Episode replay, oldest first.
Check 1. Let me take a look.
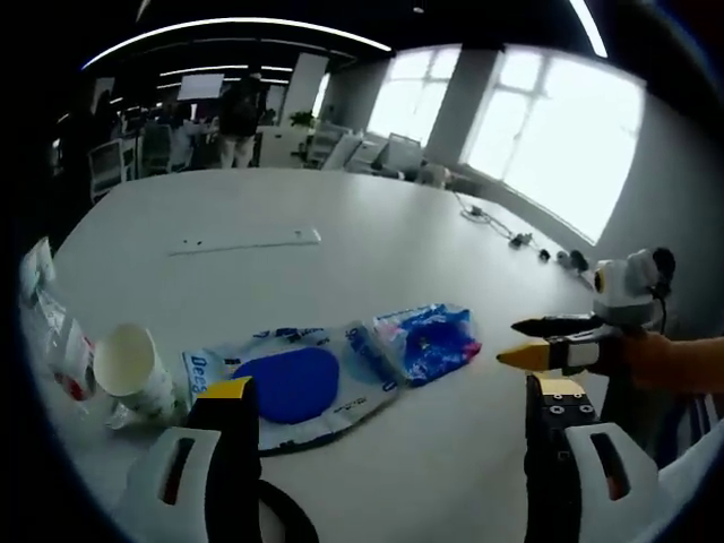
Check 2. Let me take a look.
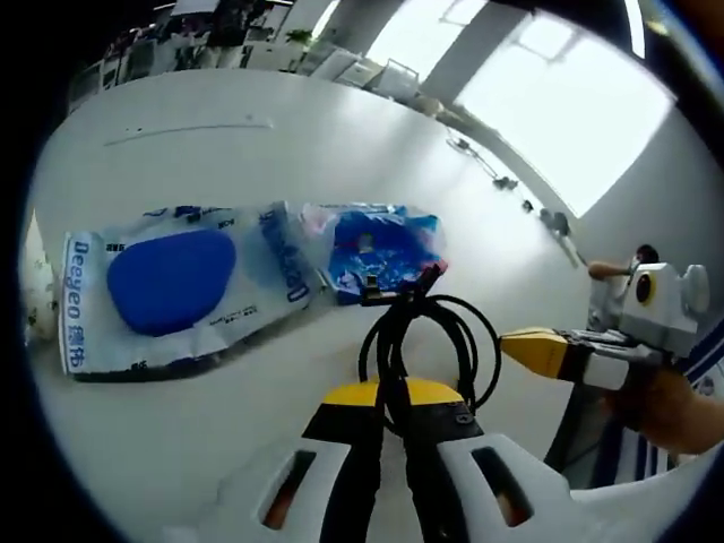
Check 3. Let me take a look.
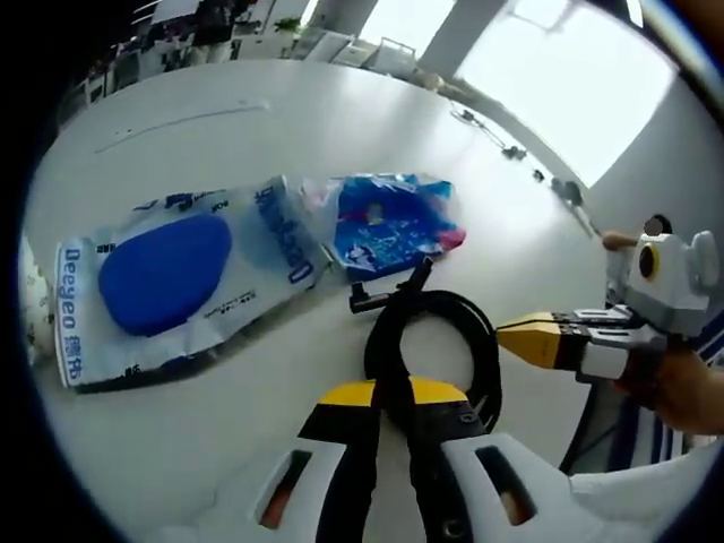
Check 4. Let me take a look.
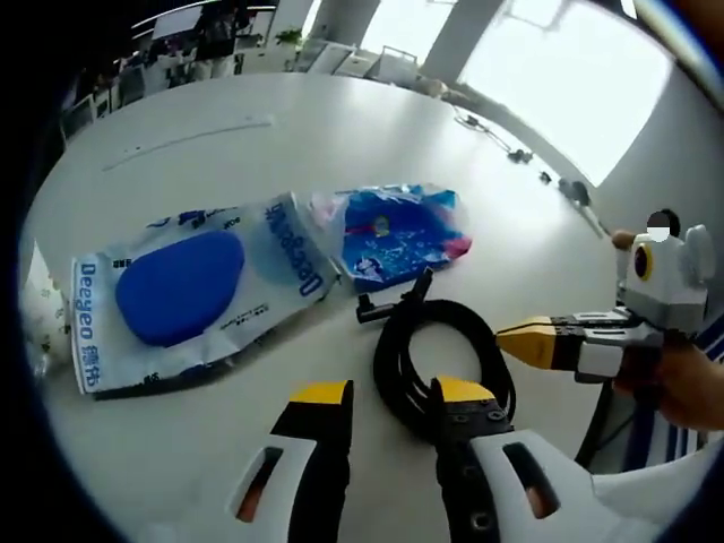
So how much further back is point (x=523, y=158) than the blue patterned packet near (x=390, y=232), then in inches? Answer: That's about 21.2 inches.
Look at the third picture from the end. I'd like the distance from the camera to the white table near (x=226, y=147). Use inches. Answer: The white table near (x=226, y=147) sits about 8.5 inches away.
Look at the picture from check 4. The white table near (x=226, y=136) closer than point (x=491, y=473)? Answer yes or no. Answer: no
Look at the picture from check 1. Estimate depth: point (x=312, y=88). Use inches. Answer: The camera is 157.4 inches from point (x=312, y=88).
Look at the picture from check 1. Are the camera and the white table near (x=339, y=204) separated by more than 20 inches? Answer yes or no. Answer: yes
